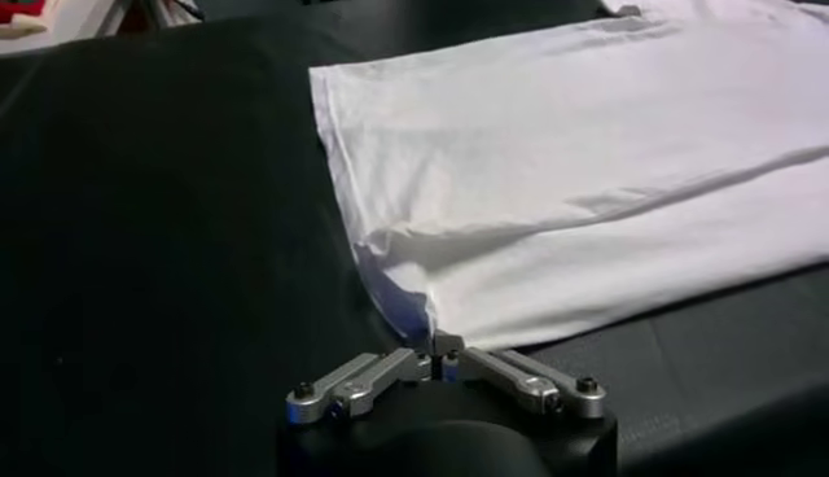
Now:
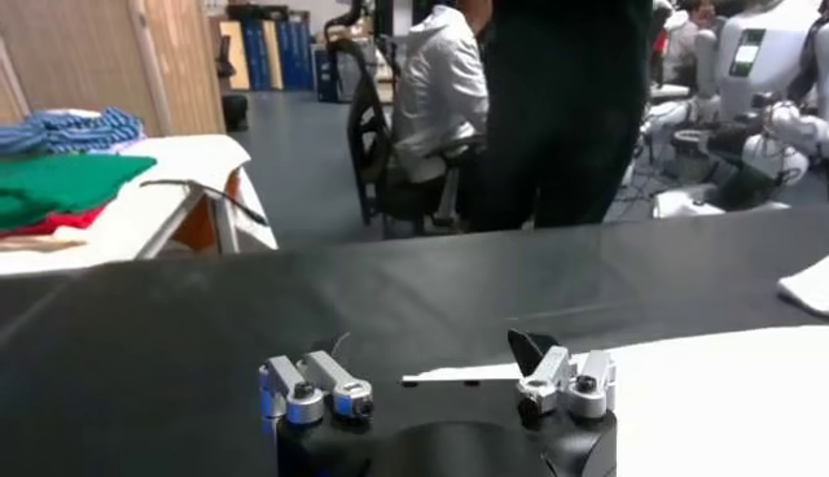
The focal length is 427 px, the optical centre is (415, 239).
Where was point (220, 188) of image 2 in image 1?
out of view
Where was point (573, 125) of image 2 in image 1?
out of view
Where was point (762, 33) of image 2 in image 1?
out of view
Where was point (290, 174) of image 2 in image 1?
out of view
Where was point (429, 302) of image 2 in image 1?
[338, 33]
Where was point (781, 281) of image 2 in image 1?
out of view
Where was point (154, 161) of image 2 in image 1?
out of view
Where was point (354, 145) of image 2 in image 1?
out of view
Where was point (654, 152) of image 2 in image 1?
out of view
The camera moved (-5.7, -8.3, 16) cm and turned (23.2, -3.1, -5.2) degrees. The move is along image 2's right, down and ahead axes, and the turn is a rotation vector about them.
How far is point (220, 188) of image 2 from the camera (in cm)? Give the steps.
Same point in image 1: out of view, so can't triangulate
Estimated depth ≈ 74.1 cm
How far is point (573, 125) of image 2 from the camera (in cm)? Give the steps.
Same point in image 1: out of view, so can't triangulate
Estimated depth ≈ 88.7 cm
